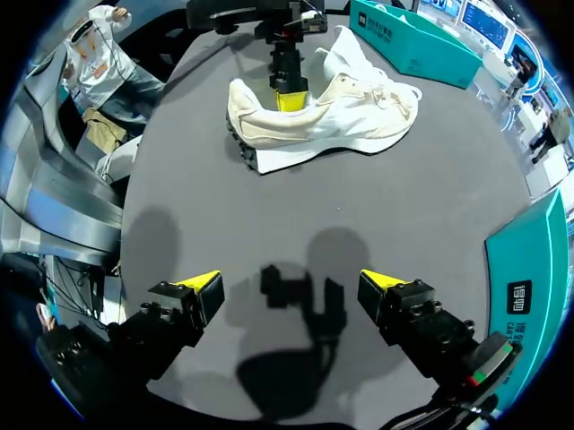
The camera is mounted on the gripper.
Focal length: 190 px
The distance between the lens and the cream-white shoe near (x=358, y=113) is nineteen centimetres.
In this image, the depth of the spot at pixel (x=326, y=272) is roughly twenty centimetres.
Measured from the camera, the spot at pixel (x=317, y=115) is eighteen centimetres away.
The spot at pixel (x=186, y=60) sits forty-three centimetres from the camera.
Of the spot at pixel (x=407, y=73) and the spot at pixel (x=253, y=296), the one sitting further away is the spot at pixel (x=407, y=73).
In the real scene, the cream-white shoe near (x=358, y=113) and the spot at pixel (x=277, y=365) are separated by thirty-one centimetres, point to point.
